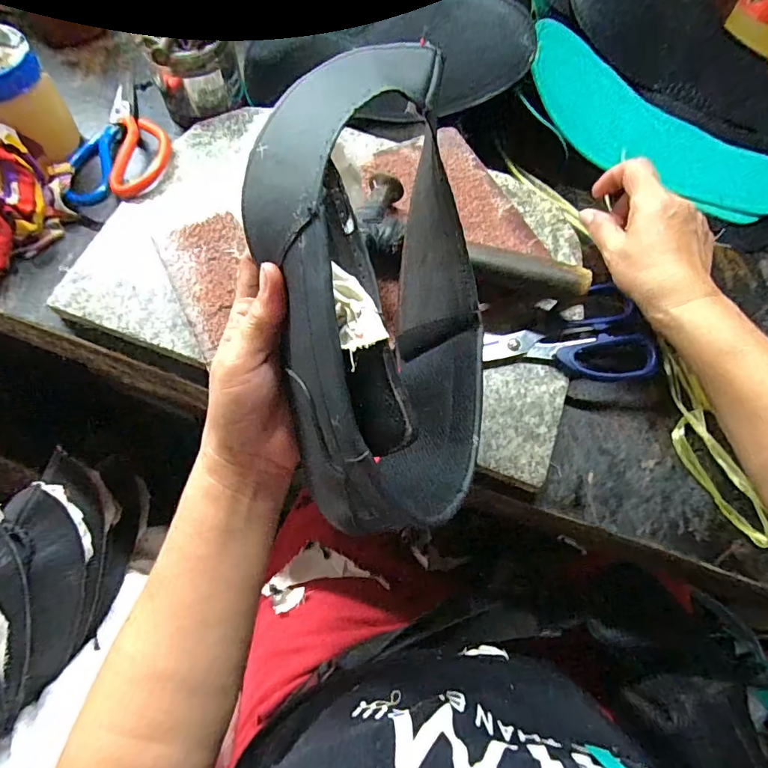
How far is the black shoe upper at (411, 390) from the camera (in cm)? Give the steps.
Edges: (331, 60), (402, 531)
Physical size across the view ≈ 27.0 cm
Size in pixels = sqrt((402 - 331)^2 + (531 - 60)^2) = 476 px
Focal length ≈ 470 px
Depth = focal length * physical size / size in pixels = 470 * 27.0 / 476 = 26.7 cm
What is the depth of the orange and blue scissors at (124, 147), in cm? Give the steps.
Edges: (138, 87), (63, 199)
Physical size across the view ≈ 12.7 cm
Size in pixels = sqrt((138 - 63)^2 + (199 - 87)^2) = 135 px
Depth = focal length * physical size / size in pixels = 470 * 12.7 / 135 = 44.2 cm
